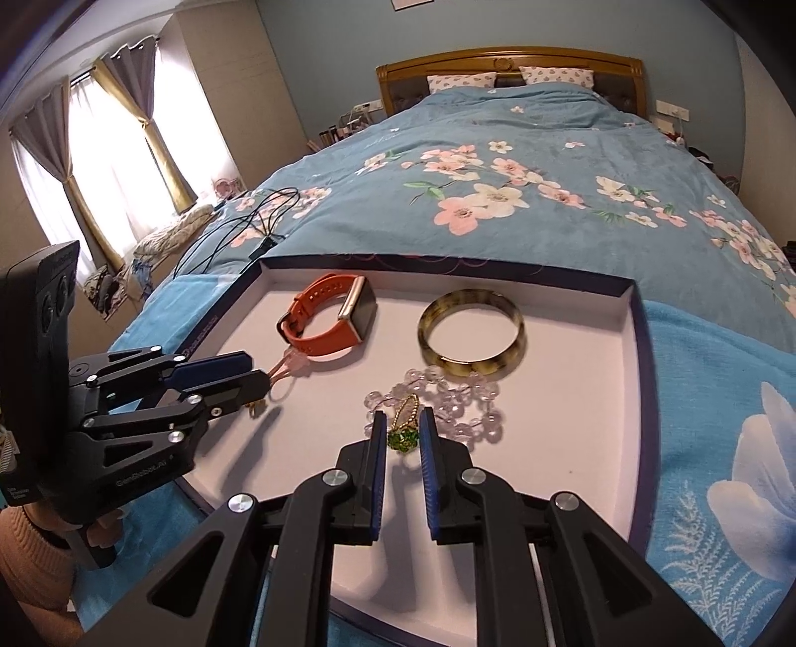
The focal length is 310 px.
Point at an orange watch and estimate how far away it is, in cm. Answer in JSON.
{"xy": [357, 313], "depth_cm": 18.5}
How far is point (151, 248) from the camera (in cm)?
148.6
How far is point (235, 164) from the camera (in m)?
1.821
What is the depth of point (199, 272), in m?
0.646
